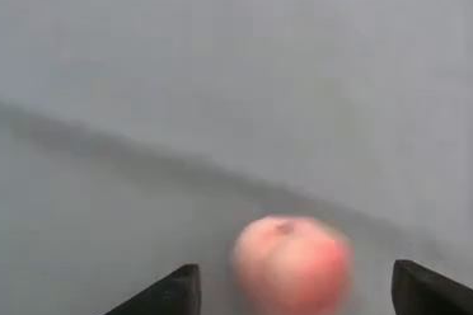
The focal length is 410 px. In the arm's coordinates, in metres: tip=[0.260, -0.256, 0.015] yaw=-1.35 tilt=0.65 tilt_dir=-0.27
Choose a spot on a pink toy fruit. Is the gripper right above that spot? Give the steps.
Pink toy fruit: pixel (290, 271)
Where the gripper would land: (294, 280)
Offset right in the picture ≈ -0.001 m
Offset up in the picture ≈ 0.002 m
Picture right, in the arm's axes = (cos(yaw), sin(yaw)) = (cos(-1.35), sin(-1.35)) = (0.219, -0.976)
Picture up, in the arm's axes = (-sin(yaw), cos(yaw)) = (0.976, 0.219)
Move = offset right × picture right + offset up × picture up = -0.001 × (0.219, -0.976) + 0.002 × (0.976, 0.219) = (0.002, 0.001) m
Goal = tip + move = (0.260, -0.256) + (0.002, 0.001) = (0.262, -0.255) m
Distance to move = √(0.002² + 0.001²) = 0.002 m
Lined up (within 0.02 m)? 0.002 < 0.02, so yes
